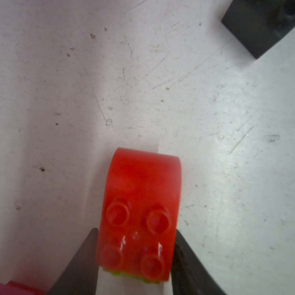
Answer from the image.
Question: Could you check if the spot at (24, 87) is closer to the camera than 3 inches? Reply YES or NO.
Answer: NO

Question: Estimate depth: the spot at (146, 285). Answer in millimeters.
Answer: 106 millimeters

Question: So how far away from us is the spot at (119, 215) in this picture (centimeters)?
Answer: 7 centimeters

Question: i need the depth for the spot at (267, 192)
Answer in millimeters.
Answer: 105 millimeters

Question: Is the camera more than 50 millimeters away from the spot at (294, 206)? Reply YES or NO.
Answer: YES

